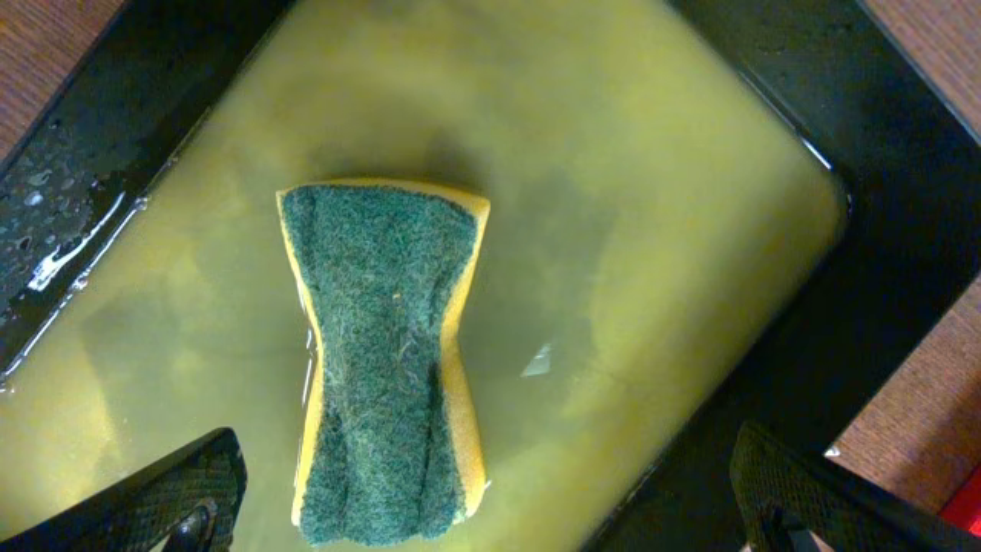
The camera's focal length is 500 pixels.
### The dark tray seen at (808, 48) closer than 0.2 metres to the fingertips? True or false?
True

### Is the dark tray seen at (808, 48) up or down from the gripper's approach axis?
Up

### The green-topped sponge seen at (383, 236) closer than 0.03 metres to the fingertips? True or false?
False

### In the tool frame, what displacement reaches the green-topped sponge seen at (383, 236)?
Left 0.024 metres; up 0.029 metres; forward 0.038 metres

